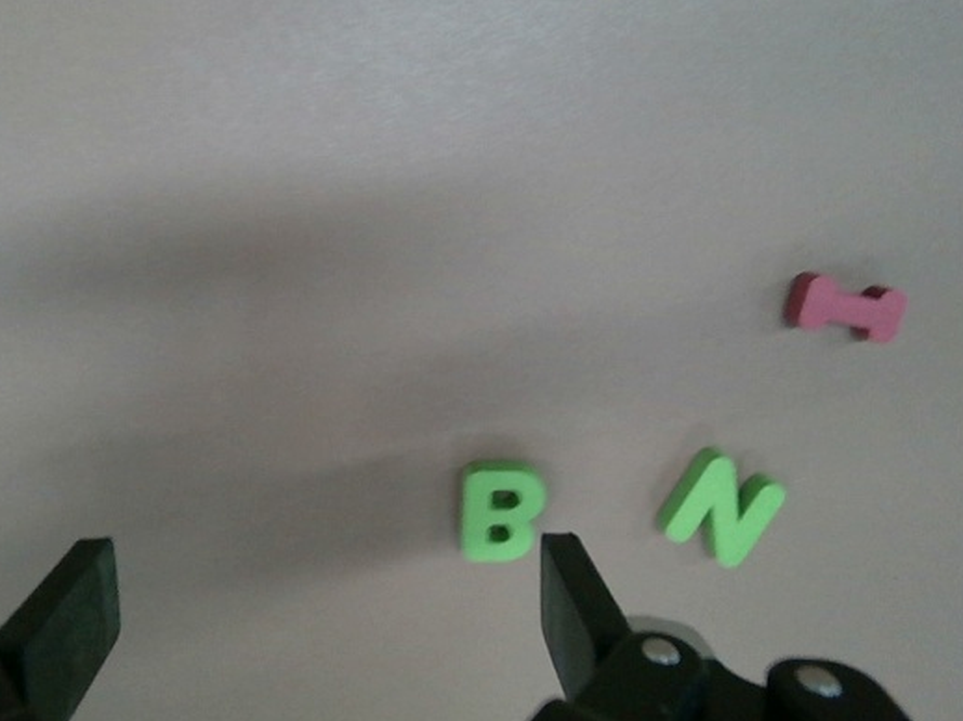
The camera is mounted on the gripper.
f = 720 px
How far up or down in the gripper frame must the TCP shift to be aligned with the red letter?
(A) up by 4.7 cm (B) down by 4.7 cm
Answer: (A)
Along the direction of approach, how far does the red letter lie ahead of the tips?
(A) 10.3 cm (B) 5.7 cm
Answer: (B)
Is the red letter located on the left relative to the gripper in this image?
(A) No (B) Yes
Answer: (A)
